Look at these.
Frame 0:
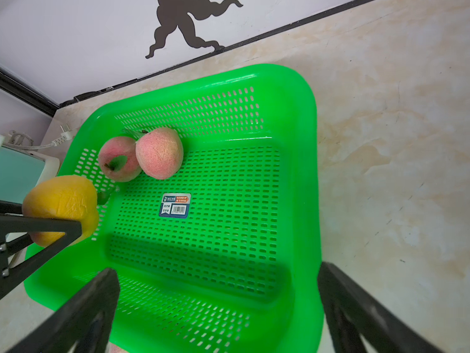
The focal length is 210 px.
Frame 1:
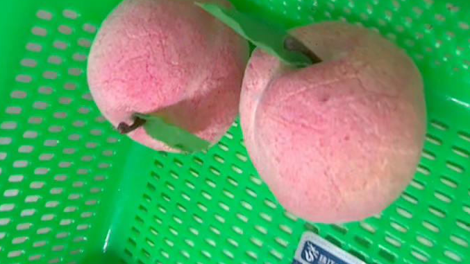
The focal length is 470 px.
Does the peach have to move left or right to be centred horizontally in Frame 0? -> Right
